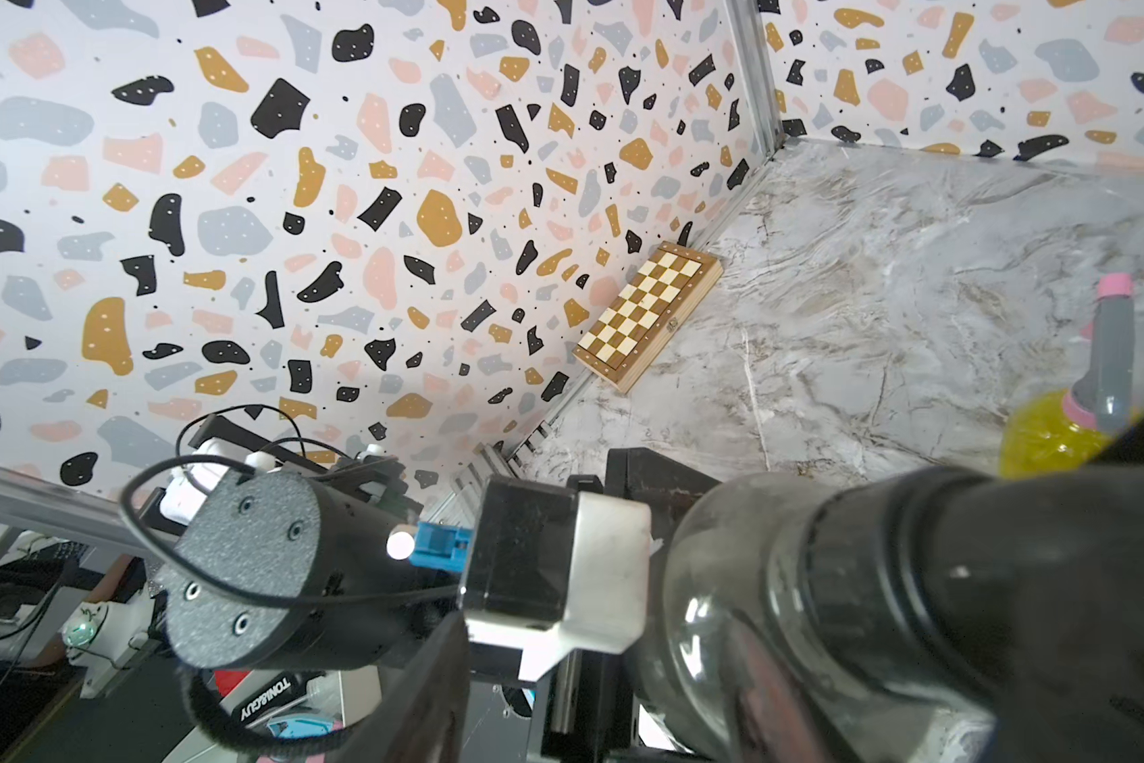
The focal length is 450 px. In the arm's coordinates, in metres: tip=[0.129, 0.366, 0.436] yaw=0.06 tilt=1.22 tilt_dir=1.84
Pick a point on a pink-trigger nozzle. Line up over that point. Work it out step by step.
Pink-trigger nozzle: pixel (1110, 345)
Spot straight below the gripper: (640, 656)
Error right in the image ≈ 0.226 m
Error up in the image ≈ 0.173 m
Image right, in the arm's axes = (cos(yaw), sin(yaw)) = (cos(0.06), sin(0.06)) = (0.998, 0.060)
Image up, in the arm's axes = (-sin(yaw), cos(yaw)) = (-0.060, 0.998)
Move = error right × image right + error up × image up = 0.226 × (0.998, 0.060) + 0.173 × (-0.060, 0.998) = (0.215, 0.186) m
Goal = tip + move = (0.129, 0.366) + (0.215, 0.186) = (0.344, 0.552) m
Length of the move = √(0.215² + 0.186²) = 0.284 m
Lined up already (within 0.02 m)? 0.284 ≥ 0.02, so no
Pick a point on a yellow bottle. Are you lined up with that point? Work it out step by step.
Yellow bottle: pixel (1049, 430)
Spot straight below the gripper: (640, 656)
Error right in the image ≈ 0.204 m
Error up in the image ≈ 0.166 m
Image right, in the arm's axes = (cos(yaw), sin(yaw)) = (cos(0.06), sin(0.06)) = (0.998, 0.060)
Image up, in the arm's axes = (-sin(yaw), cos(yaw)) = (-0.060, 0.998)
Move = error right × image right + error up × image up = 0.204 × (0.998, 0.060) + 0.166 × (-0.060, 0.998) = (0.194, 0.178) m
Goal = tip + move = (0.129, 0.366) + (0.194, 0.178) = (0.323, 0.544) m
Length of the move = √(0.194² + 0.178²) = 0.263 m
Lined up (within 0.02 m)? 0.263 ≥ 0.02, so no
